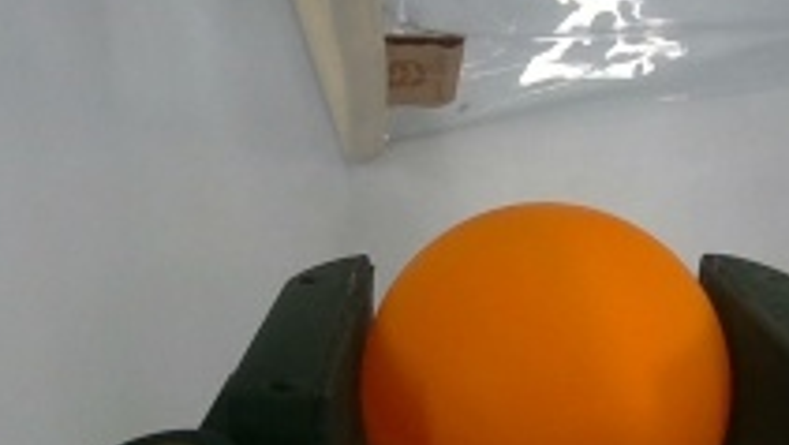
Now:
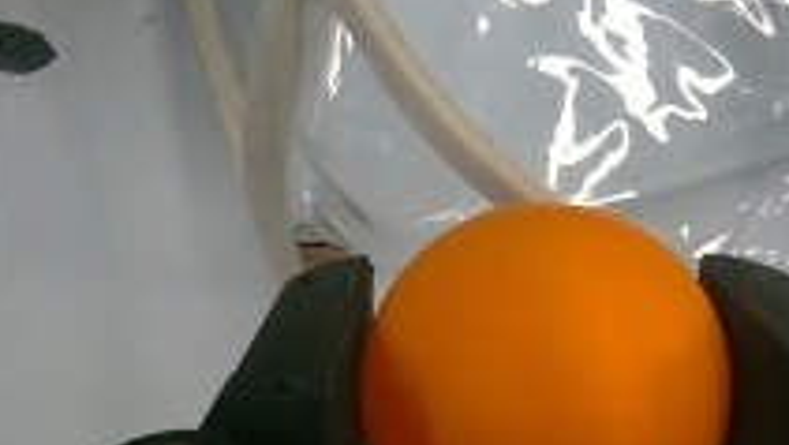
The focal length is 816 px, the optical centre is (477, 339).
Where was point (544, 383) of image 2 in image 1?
moved
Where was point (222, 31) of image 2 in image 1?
out of view
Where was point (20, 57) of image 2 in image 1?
out of view
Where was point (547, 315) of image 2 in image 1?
moved
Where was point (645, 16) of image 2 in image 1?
out of view
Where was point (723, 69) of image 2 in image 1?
out of view
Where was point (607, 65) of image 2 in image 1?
out of view
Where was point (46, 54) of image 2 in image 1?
out of view
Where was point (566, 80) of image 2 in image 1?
out of view
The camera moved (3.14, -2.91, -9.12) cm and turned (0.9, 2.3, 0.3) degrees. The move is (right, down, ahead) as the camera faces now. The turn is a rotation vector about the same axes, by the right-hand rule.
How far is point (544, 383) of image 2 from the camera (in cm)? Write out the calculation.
Same point in image 1: it moved, so can't triangulate
Estimated depth ≈ 8.6 cm
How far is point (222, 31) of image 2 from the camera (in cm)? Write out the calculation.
Same point in image 1: out of view, so can't triangulate
Estimated depth ≈ 31.8 cm
